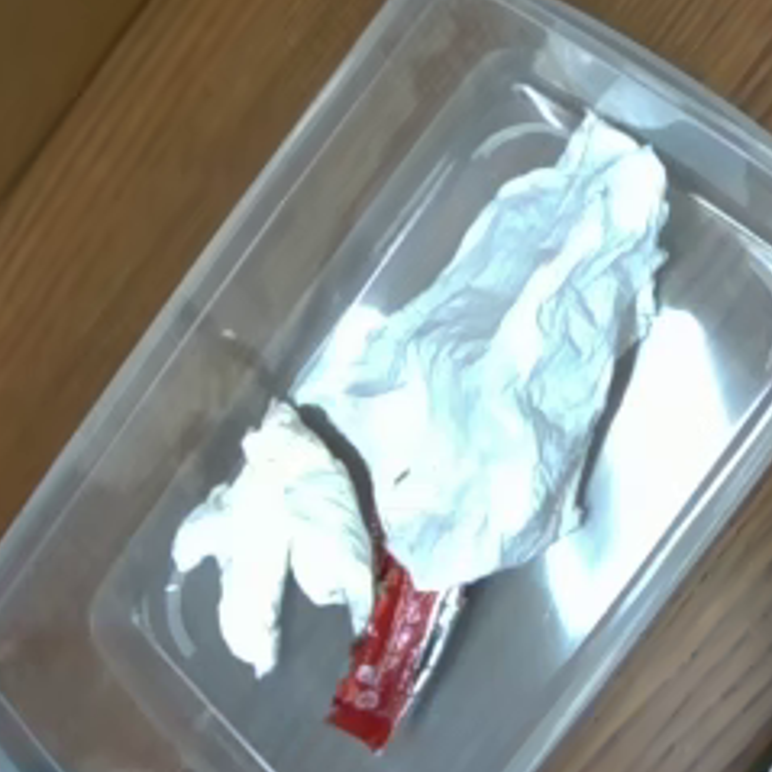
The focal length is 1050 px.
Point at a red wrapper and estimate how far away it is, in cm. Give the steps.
Position in the image: (395, 657)
Endpoints: (357, 739), (416, 592)
Apparent size = √((416 − 357)² + (739 − 592)²) = 158 px
Real size ≈ 5.7 cm
Distance = focal length × real size / apparent size = 1050 × 5.7 / 158 = 37.9 cm
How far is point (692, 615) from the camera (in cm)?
39.3
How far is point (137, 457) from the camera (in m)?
0.416
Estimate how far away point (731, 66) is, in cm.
42.1
